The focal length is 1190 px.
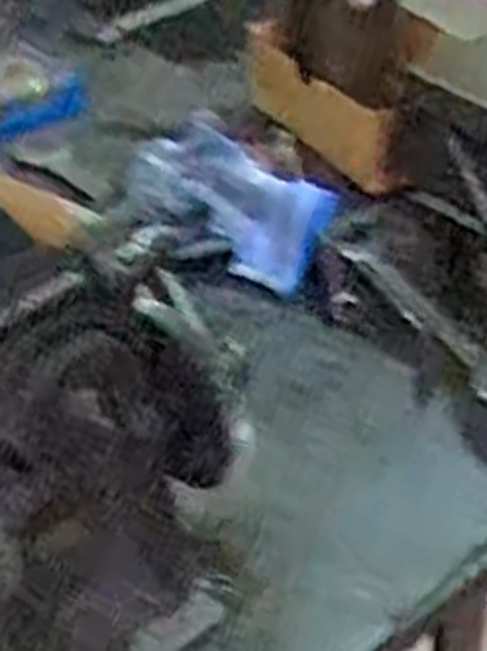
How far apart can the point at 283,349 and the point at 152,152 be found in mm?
180

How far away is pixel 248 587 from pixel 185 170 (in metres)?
0.303

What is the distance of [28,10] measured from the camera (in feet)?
3.195

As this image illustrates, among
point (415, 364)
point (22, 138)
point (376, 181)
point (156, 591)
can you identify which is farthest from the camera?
point (22, 138)

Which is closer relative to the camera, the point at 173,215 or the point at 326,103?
the point at 173,215

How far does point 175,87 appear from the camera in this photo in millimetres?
861

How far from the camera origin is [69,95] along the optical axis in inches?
34.17

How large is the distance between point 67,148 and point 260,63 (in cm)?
15.5

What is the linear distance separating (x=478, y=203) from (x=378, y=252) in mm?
72

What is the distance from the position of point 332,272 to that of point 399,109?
103 mm

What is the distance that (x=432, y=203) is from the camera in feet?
2.391

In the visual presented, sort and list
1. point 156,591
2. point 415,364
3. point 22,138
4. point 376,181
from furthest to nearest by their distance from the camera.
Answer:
point 22,138 → point 376,181 → point 415,364 → point 156,591

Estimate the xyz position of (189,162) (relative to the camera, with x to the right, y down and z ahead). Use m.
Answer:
(-0.032, -0.098, 0.732)

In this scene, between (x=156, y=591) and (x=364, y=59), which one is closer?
(x=156, y=591)

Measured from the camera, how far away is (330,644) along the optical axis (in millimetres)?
487

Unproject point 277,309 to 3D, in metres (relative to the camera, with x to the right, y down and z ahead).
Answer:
(0.019, -0.009, 0.669)

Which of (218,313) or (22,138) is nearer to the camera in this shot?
(218,313)

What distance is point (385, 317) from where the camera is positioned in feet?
2.216

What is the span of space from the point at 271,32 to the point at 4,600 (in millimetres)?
496

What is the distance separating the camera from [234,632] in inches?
19.17

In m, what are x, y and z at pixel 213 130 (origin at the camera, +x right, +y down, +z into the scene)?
(-0.018, -0.118, 0.738)

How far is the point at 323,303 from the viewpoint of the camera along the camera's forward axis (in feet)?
2.222

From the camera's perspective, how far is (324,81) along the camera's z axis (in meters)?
0.795
